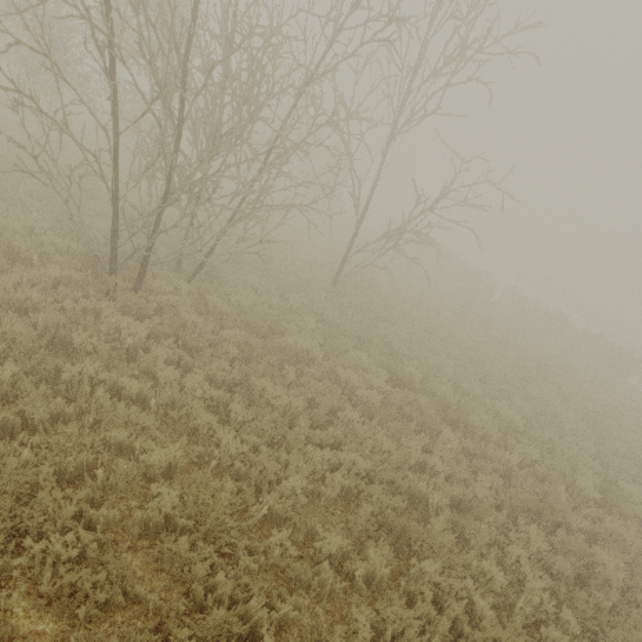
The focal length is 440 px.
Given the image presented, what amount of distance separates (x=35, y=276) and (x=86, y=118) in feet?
69.2

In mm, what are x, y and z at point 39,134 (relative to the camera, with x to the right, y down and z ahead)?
(-10503, -6907, 17535)

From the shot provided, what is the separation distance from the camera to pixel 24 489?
460 cm

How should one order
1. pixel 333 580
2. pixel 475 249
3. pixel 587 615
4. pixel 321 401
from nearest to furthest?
1. pixel 333 580
2. pixel 587 615
3. pixel 321 401
4. pixel 475 249

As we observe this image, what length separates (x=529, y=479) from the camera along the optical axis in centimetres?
854

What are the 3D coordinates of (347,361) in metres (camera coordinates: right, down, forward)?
(0.65, 0.99, 10.52)

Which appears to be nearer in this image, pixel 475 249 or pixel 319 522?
pixel 319 522

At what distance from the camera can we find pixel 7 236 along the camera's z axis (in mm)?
9034

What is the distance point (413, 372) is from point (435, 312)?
7.52 metres

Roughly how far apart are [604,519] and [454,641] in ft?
19.2

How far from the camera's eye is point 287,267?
605 inches

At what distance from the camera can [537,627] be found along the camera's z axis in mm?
5931

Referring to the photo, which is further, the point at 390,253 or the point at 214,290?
the point at 390,253

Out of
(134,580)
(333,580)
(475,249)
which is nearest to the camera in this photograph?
(134,580)

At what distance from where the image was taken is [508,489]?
28.2 ft

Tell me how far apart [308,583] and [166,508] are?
6.15ft

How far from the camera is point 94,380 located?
6477mm

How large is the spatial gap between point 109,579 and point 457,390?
10.3m

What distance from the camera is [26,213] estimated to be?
10671 mm

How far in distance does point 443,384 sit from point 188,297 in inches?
285

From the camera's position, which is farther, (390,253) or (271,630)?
(390,253)

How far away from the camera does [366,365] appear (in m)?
10.7
